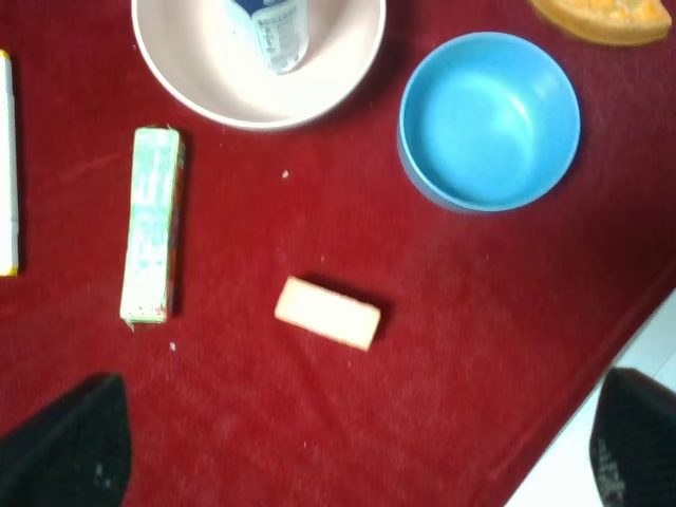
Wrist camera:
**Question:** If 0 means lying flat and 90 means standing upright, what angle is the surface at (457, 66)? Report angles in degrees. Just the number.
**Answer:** 74

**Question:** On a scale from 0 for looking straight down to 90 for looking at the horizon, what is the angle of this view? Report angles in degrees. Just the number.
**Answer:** 5

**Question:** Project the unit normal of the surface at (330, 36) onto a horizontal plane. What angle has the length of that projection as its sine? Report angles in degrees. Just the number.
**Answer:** 41

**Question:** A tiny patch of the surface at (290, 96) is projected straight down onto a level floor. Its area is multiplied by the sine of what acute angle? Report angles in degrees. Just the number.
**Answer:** 79

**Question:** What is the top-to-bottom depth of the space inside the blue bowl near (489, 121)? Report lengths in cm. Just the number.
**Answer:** 5

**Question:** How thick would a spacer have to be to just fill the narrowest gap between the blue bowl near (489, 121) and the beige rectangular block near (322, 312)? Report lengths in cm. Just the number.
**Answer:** 8

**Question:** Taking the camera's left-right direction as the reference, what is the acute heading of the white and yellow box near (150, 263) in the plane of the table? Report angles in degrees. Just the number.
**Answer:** 87

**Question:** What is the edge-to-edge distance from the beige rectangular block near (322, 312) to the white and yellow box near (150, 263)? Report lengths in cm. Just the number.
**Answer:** 7

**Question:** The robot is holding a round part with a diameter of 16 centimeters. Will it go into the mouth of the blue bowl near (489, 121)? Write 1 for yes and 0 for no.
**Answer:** 0

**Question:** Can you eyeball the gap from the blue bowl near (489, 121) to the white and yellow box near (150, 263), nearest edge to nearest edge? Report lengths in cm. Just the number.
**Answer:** 14

